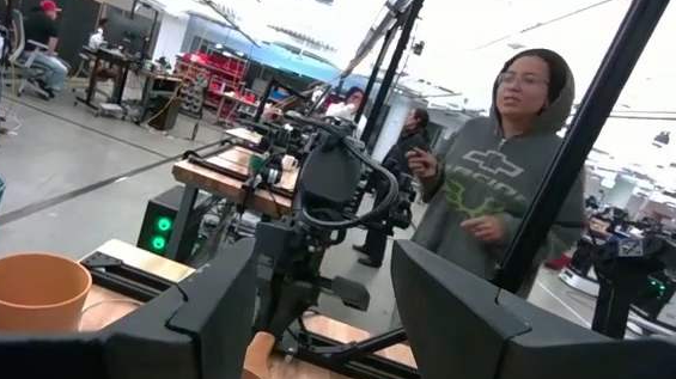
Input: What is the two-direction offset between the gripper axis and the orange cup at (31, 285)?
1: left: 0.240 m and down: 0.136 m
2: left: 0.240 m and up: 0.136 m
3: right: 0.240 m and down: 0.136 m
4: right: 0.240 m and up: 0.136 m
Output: 1
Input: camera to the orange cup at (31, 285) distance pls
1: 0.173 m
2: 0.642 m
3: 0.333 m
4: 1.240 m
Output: 3
